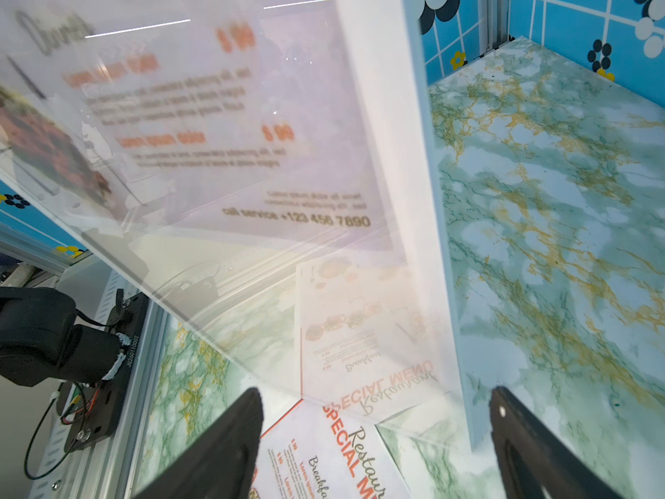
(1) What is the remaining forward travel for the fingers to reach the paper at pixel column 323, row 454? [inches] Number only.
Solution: 3.3
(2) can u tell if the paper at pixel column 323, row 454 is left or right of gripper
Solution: left
